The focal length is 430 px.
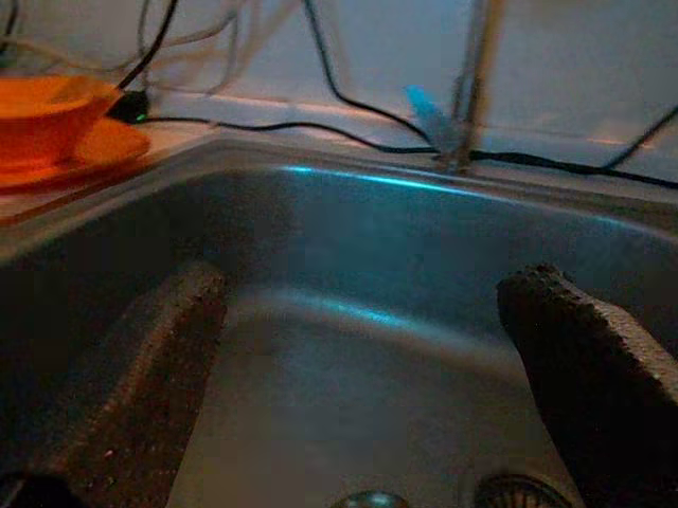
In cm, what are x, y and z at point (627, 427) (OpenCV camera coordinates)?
(4.4, 2.7, 6.4)

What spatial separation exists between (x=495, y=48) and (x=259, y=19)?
0.829 ft

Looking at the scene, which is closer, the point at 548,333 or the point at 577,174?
the point at 548,333

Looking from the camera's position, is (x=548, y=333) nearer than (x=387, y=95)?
Yes

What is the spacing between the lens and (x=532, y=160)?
44.0cm

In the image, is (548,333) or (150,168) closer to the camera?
(548,333)

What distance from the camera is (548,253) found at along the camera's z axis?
378 millimetres

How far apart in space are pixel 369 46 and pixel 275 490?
1.371ft

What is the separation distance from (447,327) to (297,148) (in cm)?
24.9

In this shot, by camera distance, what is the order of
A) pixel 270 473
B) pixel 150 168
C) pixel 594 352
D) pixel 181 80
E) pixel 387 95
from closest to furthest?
pixel 594 352, pixel 270 473, pixel 150 168, pixel 387 95, pixel 181 80

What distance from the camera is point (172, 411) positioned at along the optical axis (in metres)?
0.070

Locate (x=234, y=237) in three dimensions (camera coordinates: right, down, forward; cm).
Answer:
(-10.6, -1.1, 43.5)

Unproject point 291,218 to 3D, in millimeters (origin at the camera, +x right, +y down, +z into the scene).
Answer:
(-48, -31, 445)

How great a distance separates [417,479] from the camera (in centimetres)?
33.5

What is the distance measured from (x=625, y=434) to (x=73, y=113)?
394 mm

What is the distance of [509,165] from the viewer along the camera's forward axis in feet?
1.456

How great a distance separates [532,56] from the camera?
405mm

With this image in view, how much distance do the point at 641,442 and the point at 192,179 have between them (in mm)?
389

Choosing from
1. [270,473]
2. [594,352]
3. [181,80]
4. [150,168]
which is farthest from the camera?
[181,80]

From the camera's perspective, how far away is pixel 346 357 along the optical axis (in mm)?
434

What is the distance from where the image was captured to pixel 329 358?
1.419 feet

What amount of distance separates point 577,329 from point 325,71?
1.481 feet

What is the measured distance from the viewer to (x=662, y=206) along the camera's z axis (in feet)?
1.196
